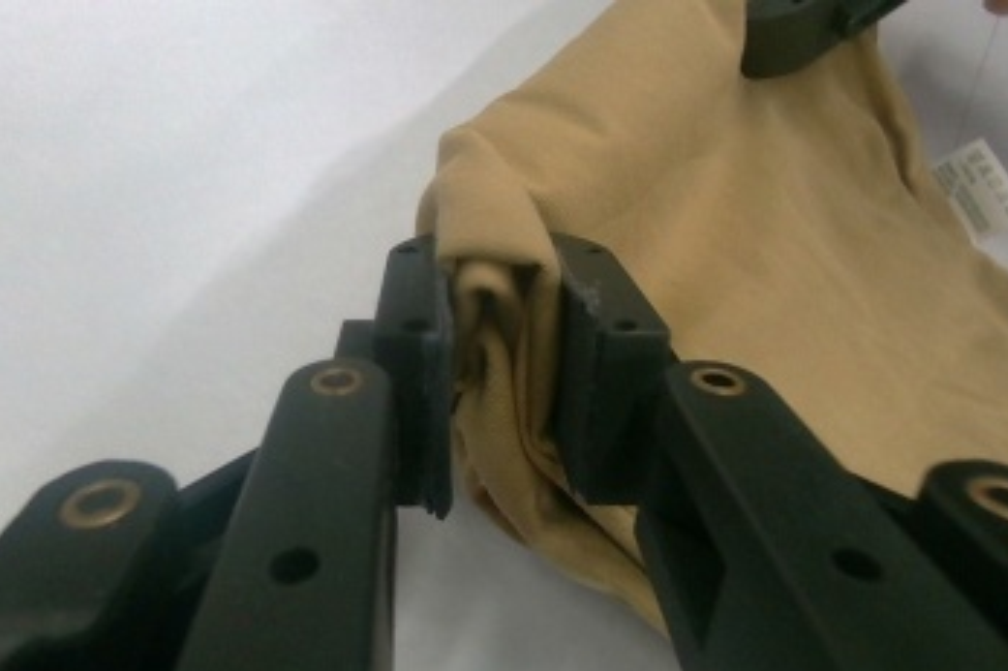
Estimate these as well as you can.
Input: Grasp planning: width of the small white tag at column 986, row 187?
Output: 20 mm.
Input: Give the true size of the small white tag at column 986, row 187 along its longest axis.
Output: 31 mm.
